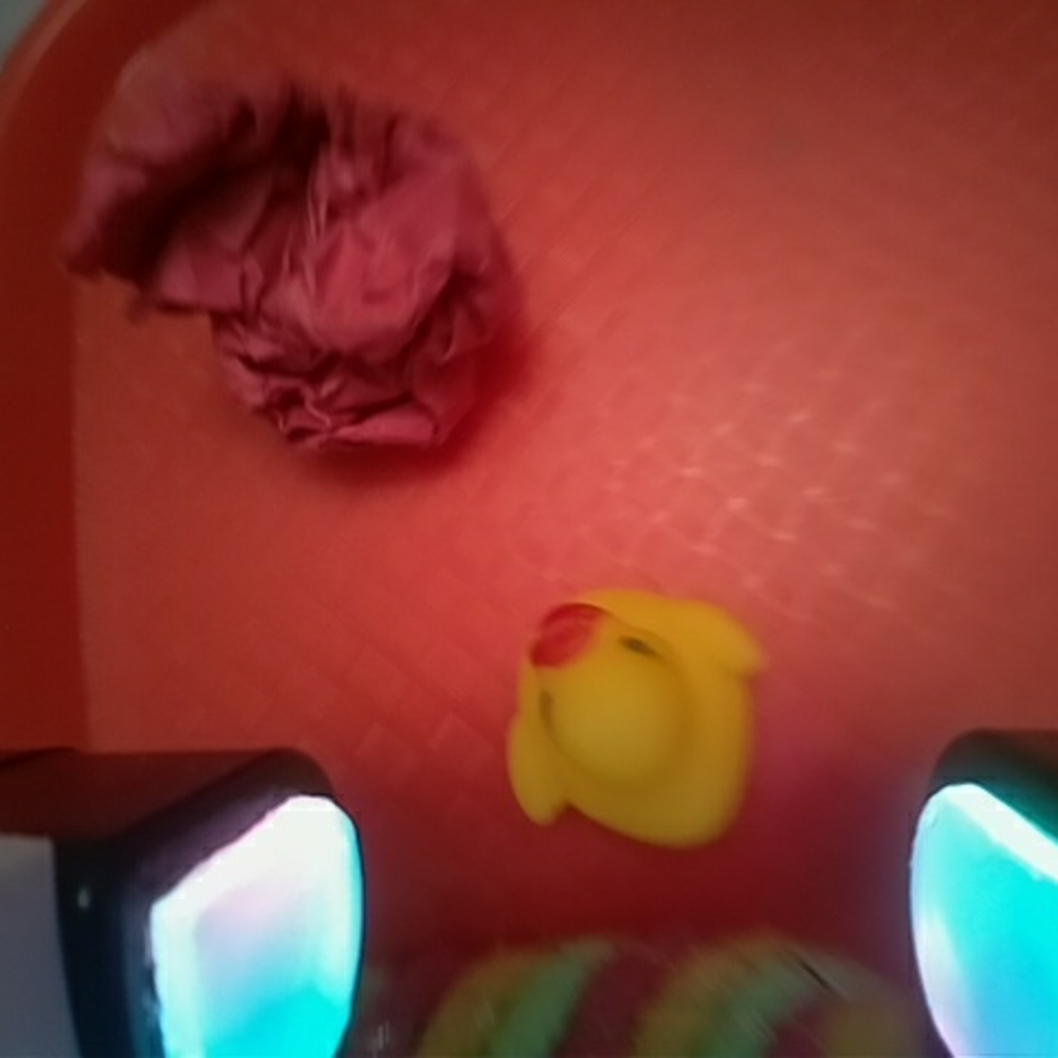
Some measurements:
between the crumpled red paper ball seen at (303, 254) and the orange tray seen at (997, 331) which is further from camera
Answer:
orange tray
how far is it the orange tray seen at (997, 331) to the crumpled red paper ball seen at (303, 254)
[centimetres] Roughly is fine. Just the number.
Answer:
10
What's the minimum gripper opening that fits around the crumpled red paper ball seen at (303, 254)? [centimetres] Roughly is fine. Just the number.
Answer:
5
